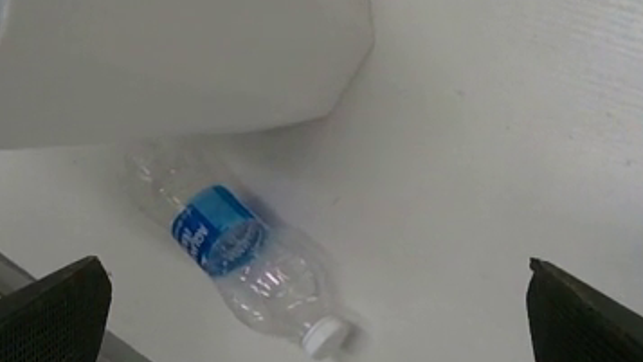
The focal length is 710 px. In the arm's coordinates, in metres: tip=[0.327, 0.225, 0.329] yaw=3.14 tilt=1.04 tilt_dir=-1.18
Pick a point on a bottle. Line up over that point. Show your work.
Bottle: pixel (267, 276)
Where the gripper would land: (629, 240)
Error right in the picture ≈ -0.267 m
Error up in the picture ≈ -0.032 m
Picture right, in the arm's axes = (cos(yaw), sin(yaw)) = (cos(3.14), sin(3.14)) = (-1.000, 0.002)
Picture up, in the arm's axes = (-sin(yaw), cos(yaw)) = (-0.002, -1.000)
Move = error right * picture right + error up * picture up = -0.267 * (-1.000, 0.002) + (-0.032) * (-0.002, -1.000) = (0.267, 0.031) m
Goal = tip + move = (0.327, 0.225) + (0.267, 0.031) = (0.594, 0.256) m
Distance to move = sqrt(0.267^2 + 0.031^2) = 0.269 m
Lined up before moving (within 0.02 m)? 0.269 >= 0.02, so no
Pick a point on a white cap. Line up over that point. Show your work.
White cap: pixel (328, 334)
Where the gripper would land: (629, 240)
Error right in the picture ≈ -0.185 m
Error up in the picture ≈ -0.065 m
Picture right, in the arm's axes = (cos(yaw), sin(yaw)) = (cos(3.14), sin(3.14)) = (-1.000, 0.002)
Picture up, in the arm's axes = (-sin(yaw), cos(yaw)) = (-0.002, -1.000)
Move = error right * picture right + error up * picture up = -0.185 * (-1.000, 0.002) + (-0.065) * (-0.002, -1.000) = (0.185, 0.065) m
Goal = tip + move = (0.327, 0.225) + (0.185, 0.065) = (0.512, 0.290) m
Distance to move = sqrt(0.185^2 + 0.065^2) = 0.196 m
Lined up before moving (within 0.02 m)? 0.196 >= 0.02, so no
